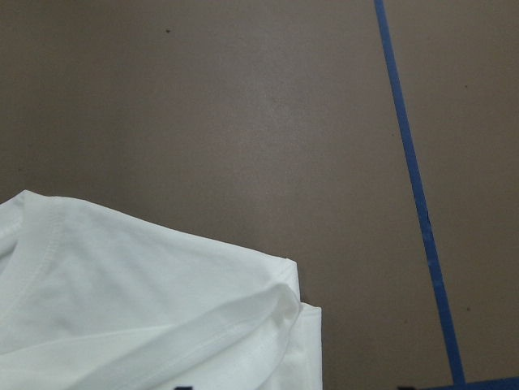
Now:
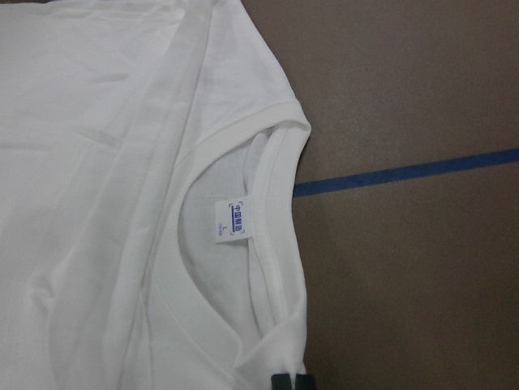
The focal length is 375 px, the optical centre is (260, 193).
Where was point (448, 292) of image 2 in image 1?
out of view
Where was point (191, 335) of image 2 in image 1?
out of view
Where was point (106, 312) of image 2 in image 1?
out of view
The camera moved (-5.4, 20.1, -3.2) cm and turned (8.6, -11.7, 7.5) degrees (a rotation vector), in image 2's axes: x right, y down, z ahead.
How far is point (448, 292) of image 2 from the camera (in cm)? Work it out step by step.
Same point in image 1: out of view, so can't triangulate
Depth by eye ≈ 21.6 cm
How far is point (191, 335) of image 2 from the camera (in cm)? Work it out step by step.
Same point in image 1: out of view, so can't triangulate
Depth by eye ≈ 22.5 cm
